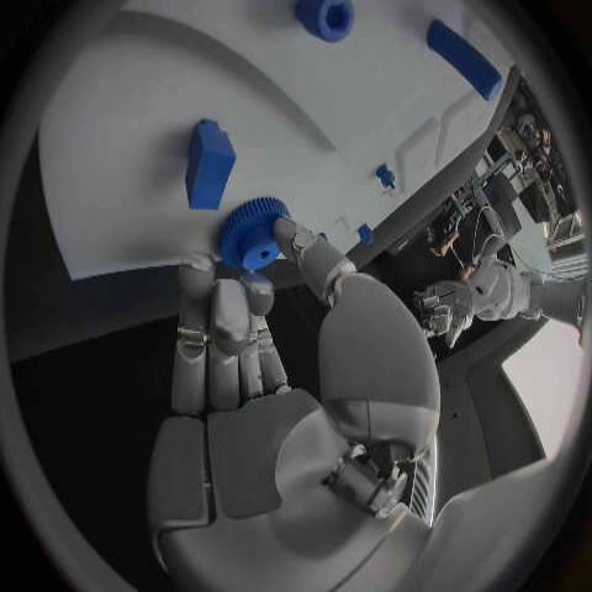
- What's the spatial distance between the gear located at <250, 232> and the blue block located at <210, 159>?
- Somewhere around 0.067m.
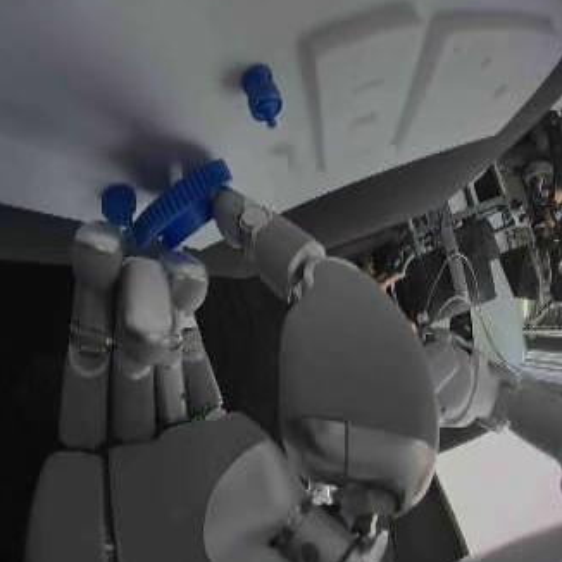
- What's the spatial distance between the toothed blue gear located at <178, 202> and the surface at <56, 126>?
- Somewhere around 0.064m.
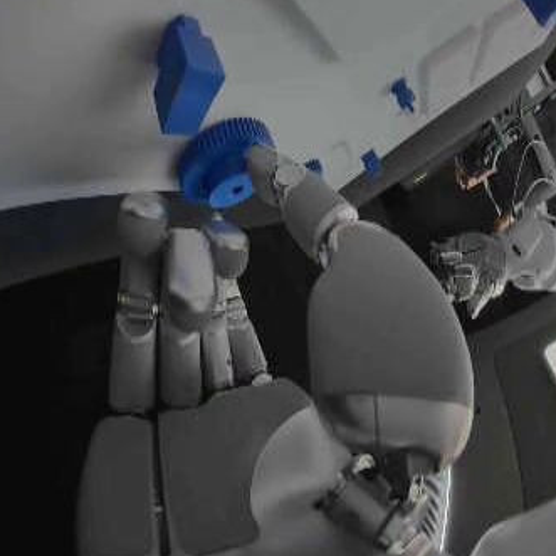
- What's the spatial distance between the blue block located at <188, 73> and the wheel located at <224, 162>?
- Somewhere around 0.070m.
